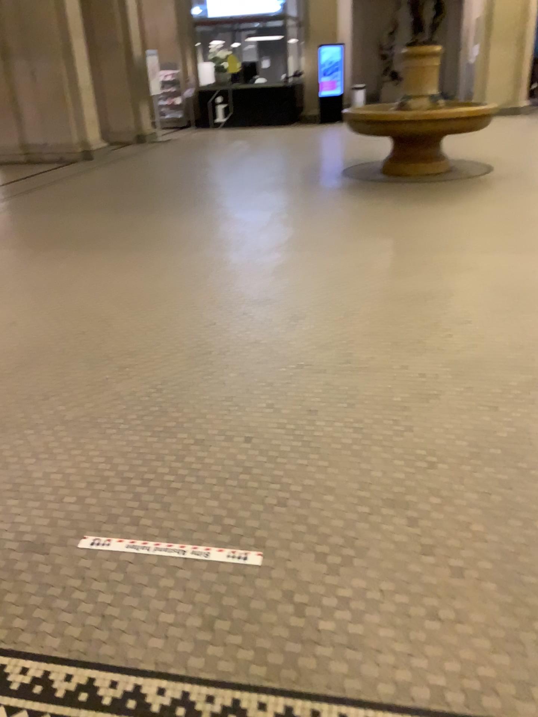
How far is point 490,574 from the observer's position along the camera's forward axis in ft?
5.57

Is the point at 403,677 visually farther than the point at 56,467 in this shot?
No

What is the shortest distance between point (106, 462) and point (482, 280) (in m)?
2.78

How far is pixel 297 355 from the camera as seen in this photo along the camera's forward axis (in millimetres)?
3043

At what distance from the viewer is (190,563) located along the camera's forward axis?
178 cm

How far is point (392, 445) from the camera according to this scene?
2.29 meters

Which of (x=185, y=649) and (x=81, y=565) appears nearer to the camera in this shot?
(x=185, y=649)

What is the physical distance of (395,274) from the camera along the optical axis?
4113 millimetres

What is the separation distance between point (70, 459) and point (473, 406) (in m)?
1.67

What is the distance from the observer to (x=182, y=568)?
5.80 feet

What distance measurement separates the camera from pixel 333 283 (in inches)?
158

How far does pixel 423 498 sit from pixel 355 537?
0.30 meters

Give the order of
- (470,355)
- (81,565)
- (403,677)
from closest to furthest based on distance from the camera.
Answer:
1. (403,677)
2. (81,565)
3. (470,355)

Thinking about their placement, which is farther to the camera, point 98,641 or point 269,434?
point 269,434

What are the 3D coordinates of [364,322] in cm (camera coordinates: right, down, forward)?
(56, -16, 339)

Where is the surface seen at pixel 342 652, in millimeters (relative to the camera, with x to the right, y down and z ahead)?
(187, 762, 1487)

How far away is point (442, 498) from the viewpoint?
199 cm

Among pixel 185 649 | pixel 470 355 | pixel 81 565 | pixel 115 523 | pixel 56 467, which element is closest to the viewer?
pixel 185 649

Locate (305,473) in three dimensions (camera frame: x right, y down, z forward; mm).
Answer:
(138, 449, 2158)

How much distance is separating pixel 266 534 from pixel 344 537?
9.8 inches

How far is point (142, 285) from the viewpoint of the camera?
416 cm

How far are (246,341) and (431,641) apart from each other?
197 cm

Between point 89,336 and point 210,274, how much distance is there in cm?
117
